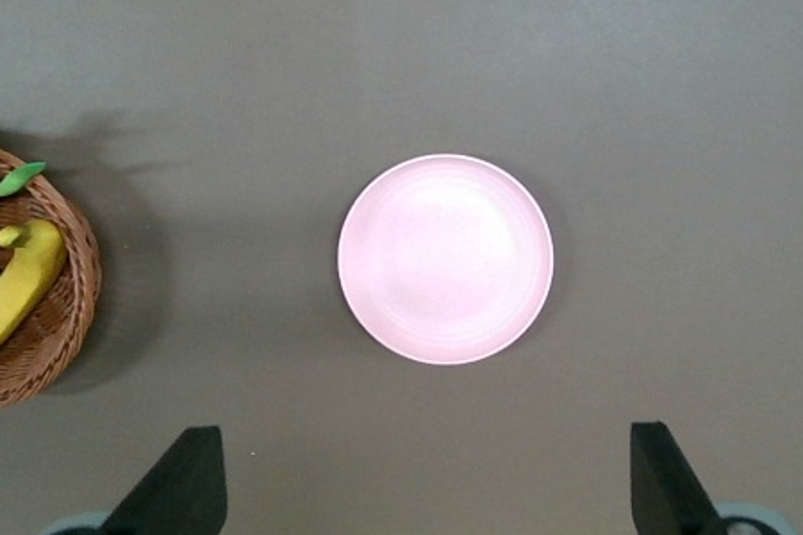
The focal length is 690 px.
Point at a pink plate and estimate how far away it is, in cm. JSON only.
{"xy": [443, 245], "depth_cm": 64.9}
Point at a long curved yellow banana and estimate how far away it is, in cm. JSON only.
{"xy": [34, 241], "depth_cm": 58.6}
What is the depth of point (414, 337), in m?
0.652
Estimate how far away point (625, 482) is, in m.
0.687
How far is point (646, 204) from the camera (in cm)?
65.4
